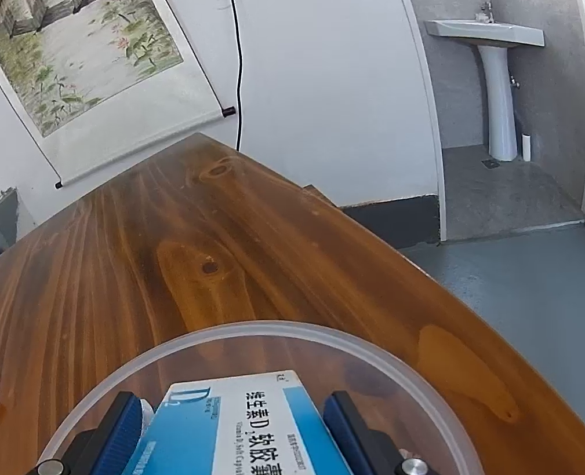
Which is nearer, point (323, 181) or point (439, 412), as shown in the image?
point (439, 412)

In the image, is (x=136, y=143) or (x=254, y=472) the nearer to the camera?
(x=254, y=472)

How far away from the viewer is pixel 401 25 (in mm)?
913

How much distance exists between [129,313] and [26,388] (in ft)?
0.406

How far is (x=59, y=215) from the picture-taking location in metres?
0.614

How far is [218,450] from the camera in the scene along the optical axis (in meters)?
0.083

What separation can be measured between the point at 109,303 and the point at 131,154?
1020 millimetres

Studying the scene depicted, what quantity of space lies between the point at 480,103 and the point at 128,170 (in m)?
1.939

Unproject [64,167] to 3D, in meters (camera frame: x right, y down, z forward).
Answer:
(-0.866, -0.318, 1.176)

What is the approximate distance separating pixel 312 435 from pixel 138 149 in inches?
49.36

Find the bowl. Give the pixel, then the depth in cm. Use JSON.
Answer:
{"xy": [98, 392], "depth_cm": 16.7}

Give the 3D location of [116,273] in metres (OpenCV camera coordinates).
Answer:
(-0.182, 0.033, 0.337)

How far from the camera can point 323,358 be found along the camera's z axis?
16.6 cm

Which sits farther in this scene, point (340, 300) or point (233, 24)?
point (233, 24)

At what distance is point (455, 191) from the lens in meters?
1.611

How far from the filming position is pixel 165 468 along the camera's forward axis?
0.244 ft

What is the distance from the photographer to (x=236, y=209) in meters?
0.368

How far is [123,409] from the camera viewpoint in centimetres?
8.6
